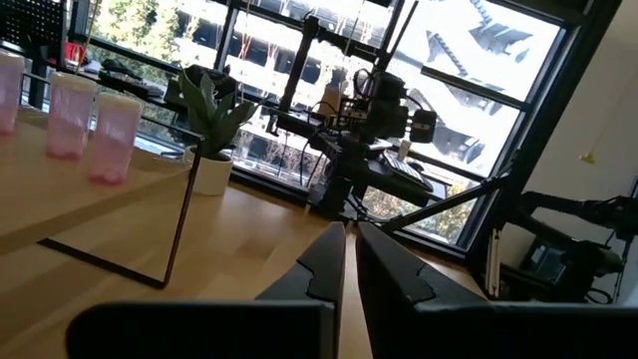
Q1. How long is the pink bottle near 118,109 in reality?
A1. 0.064 metres

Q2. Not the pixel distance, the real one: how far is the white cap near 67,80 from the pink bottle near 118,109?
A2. 0.049 metres

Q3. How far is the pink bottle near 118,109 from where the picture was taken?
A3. 0.222 metres

